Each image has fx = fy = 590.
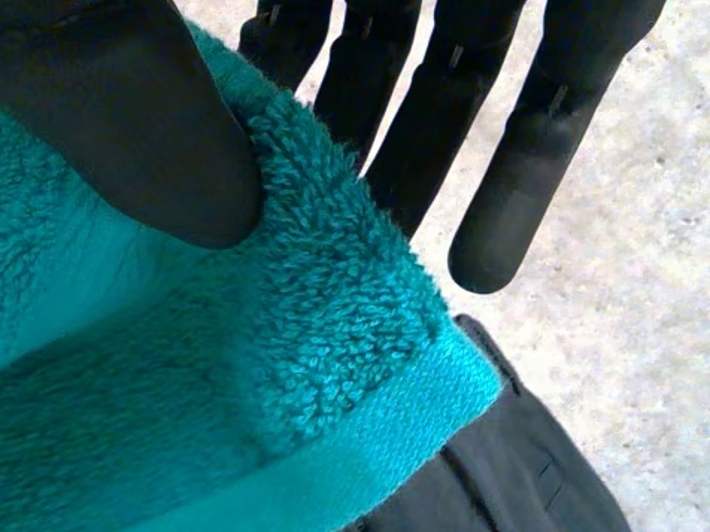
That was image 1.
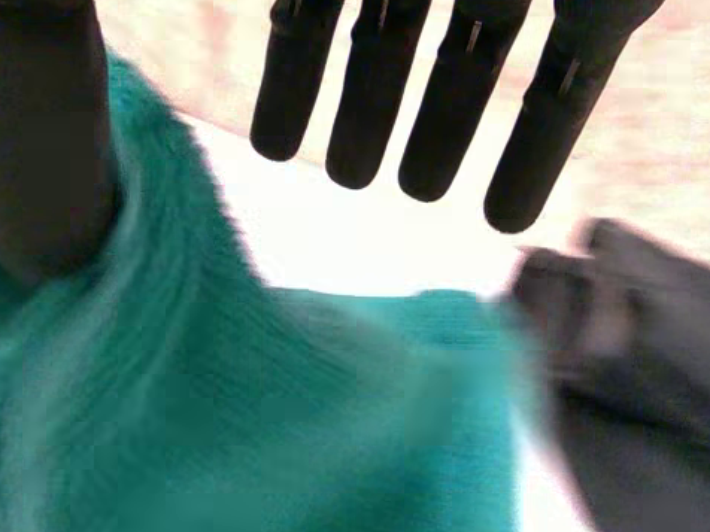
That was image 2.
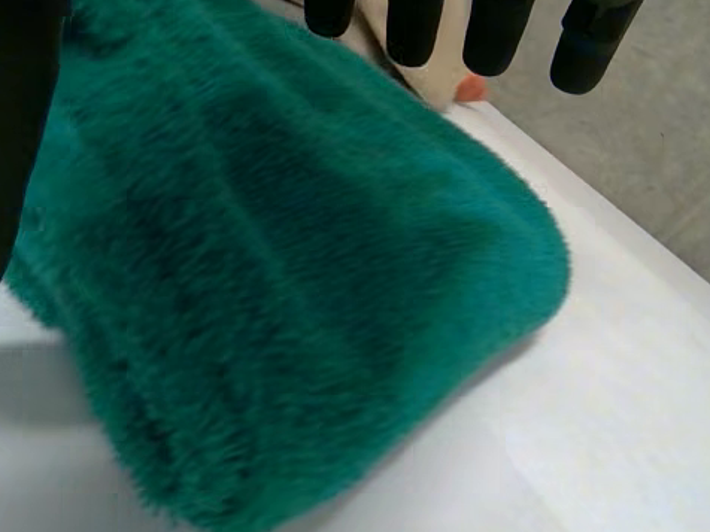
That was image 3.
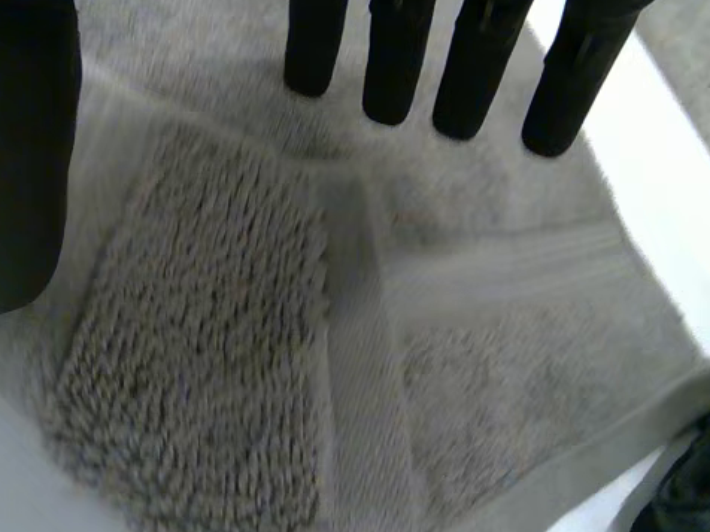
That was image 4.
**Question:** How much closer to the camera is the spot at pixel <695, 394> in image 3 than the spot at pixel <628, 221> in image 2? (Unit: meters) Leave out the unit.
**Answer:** 0.285

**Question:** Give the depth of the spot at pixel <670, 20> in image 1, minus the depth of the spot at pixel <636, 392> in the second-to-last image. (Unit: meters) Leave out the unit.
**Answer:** 0.208

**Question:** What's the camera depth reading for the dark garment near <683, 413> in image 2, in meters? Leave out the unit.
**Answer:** 0.217

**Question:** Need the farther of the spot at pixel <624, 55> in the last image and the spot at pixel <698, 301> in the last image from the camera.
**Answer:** spot at pixel <624, 55> in the last image

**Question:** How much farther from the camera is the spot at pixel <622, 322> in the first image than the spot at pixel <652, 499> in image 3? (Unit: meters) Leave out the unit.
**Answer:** 0.346

